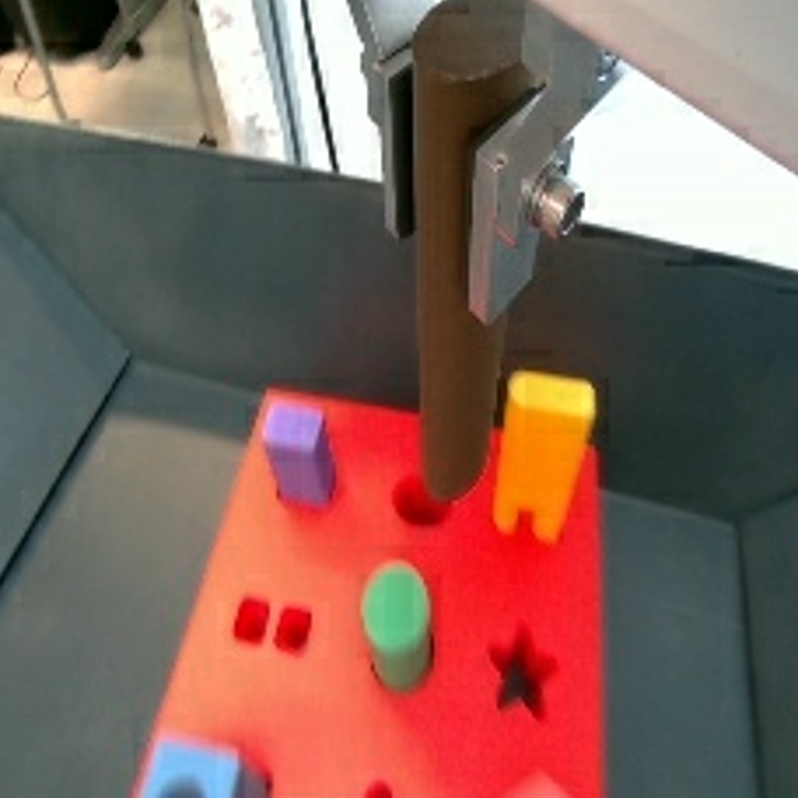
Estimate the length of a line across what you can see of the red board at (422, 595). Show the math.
Real size: about 23.1 cm
Edges: (201, 595), (600, 595)
Apparent size = 600 - 201 = 399 px
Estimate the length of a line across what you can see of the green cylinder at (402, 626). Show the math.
Real size: about 3.0 cm
Edges: (365, 626), (428, 626)
Apparent size = 428 - 365 = 63 px
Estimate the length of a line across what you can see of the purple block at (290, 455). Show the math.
Real size: about 3.3 cm
Edges: (271, 459), (326, 448)
Apparent size = sqrt((326 - 271)^2 + (459 - 448)^2) = 56 px
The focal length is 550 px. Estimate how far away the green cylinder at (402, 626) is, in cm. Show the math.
Distance from the camera = focal length * real size / apparent size = 550 * 3.0 / 63 = 26.2 cm
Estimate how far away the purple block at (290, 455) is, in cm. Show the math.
Distance from the camera = focal length * real size / apparent size = 550 * 3.3 / 56 = 32.4 cm
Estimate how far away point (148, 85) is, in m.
1.90
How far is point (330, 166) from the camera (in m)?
0.41
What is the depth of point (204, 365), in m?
0.44
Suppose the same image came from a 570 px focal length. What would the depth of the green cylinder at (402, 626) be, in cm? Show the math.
Distance from the camera = focal length * real size / apparent size = 570 * 3.0 / 63 = 27.1 cm
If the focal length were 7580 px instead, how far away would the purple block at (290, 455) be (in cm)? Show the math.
Distance from the camera = focal length * real size / apparent size = 7580 * 3.3 / 56 = 446.7 cm
